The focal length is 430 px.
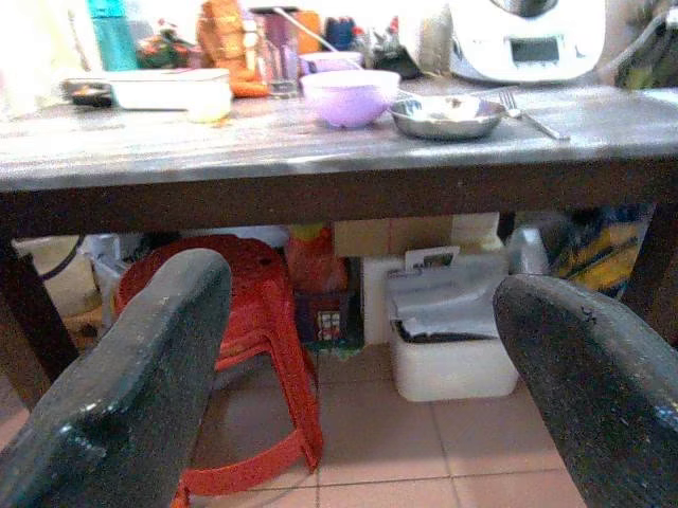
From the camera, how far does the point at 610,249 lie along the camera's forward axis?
937 millimetres

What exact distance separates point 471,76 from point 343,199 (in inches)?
21.00

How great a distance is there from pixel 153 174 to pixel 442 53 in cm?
80.8

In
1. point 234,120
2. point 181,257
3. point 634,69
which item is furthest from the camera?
point 634,69

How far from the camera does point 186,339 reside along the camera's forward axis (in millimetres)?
75

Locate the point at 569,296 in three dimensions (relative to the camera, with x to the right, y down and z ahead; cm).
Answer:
(4.3, 0.9, 8.1)

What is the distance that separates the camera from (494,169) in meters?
0.519

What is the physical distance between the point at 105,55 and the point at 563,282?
1.021 metres

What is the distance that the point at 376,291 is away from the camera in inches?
44.43

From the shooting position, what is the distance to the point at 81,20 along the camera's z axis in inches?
38.55

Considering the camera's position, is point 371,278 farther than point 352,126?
Yes

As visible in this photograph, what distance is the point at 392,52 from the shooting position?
979 millimetres

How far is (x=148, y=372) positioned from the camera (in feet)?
0.202

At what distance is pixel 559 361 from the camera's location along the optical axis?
80mm

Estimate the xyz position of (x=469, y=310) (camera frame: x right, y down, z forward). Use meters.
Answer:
(0.285, 0.133, 0.965)

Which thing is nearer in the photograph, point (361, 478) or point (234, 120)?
point (234, 120)

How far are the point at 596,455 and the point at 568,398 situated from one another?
10 millimetres

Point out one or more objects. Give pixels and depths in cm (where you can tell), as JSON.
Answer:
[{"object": "purple bowl", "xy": [350, 95], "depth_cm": 55.9}, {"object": "steel dish", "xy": [447, 114]}, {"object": "fork", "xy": [515, 111]}]
